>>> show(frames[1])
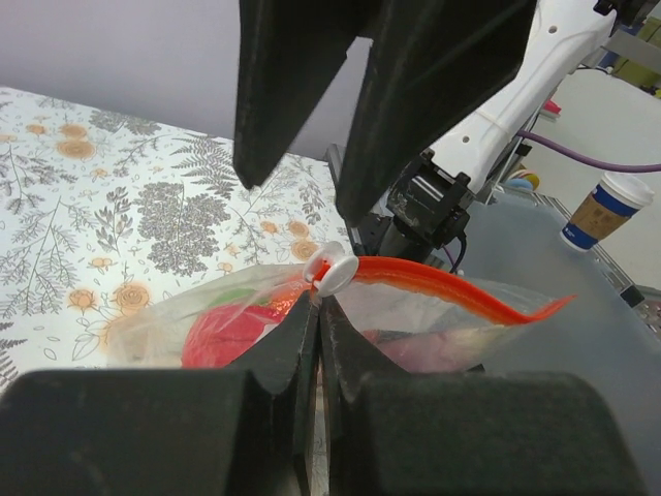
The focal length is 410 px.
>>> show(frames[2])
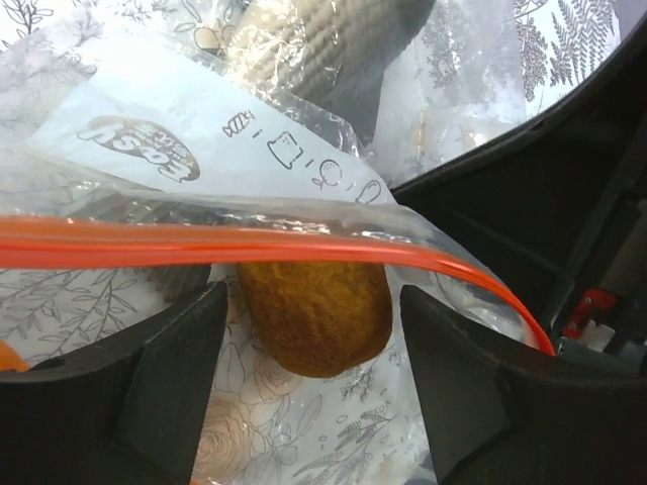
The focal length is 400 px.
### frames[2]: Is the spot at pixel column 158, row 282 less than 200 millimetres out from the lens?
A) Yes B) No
A

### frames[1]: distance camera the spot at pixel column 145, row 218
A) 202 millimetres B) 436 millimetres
B

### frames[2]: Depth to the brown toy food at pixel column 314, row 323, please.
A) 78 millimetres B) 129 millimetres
B

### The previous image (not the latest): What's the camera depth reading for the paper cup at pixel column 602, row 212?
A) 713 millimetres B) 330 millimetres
A

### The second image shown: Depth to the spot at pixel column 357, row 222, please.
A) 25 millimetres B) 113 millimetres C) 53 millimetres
B

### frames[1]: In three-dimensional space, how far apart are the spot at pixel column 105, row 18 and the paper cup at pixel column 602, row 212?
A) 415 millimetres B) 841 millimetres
B

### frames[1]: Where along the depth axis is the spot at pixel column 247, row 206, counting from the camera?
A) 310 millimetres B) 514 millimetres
B

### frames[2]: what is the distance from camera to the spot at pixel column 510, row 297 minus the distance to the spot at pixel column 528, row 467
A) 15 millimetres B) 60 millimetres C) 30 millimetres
B

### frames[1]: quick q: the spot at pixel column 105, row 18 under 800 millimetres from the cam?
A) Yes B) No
A

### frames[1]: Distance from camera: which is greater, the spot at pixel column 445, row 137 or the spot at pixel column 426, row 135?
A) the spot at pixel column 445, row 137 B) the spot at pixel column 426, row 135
A

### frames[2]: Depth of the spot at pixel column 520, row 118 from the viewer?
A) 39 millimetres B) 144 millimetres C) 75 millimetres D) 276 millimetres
D

